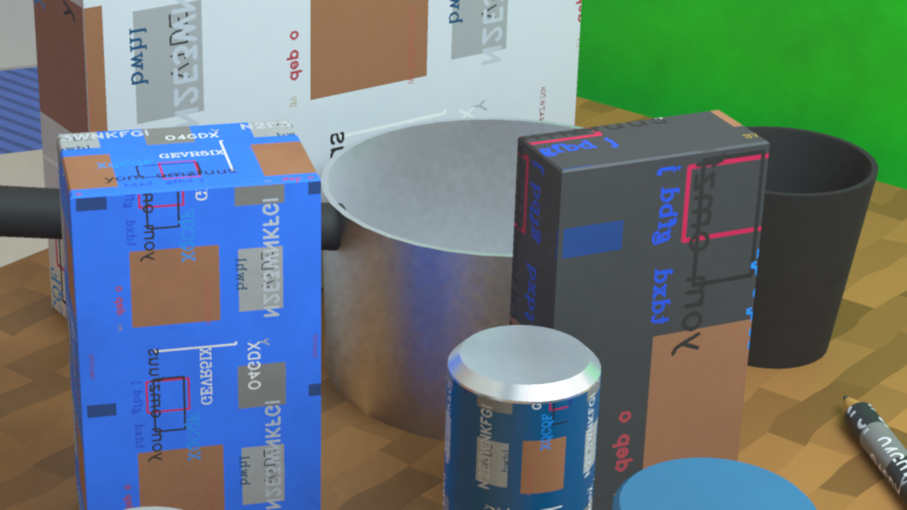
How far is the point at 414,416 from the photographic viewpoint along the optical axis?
0.899m

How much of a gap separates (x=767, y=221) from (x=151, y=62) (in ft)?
0.973

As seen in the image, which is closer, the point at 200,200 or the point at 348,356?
the point at 200,200

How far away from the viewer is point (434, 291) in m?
0.868

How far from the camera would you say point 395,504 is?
84.8cm

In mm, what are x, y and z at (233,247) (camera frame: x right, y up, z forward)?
(-82, 3, 743)

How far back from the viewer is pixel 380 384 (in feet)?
2.968

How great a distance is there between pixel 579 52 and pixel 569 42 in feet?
0.973

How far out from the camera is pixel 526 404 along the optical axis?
664 mm

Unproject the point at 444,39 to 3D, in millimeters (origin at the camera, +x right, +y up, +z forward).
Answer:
(-5, 111, 1028)

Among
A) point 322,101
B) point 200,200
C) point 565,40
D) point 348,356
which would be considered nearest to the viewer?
point 200,200

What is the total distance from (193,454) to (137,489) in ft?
0.085

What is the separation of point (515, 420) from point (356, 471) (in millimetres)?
218

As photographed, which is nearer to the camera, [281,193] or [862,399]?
[281,193]

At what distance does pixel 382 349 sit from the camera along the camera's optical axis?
35.26 inches

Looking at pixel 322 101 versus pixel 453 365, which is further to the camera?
pixel 322 101

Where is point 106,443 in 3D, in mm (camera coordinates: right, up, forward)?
(-133, -72, 763)

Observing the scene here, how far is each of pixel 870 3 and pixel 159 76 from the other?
49.4 centimetres

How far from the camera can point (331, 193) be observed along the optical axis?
94.5 cm

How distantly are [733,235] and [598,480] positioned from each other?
109 mm

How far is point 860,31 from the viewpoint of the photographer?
1.235 meters

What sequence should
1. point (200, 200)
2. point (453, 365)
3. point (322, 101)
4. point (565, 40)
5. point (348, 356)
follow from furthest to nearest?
point (565, 40) → point (322, 101) → point (348, 356) → point (200, 200) → point (453, 365)

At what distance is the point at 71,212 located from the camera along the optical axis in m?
0.721
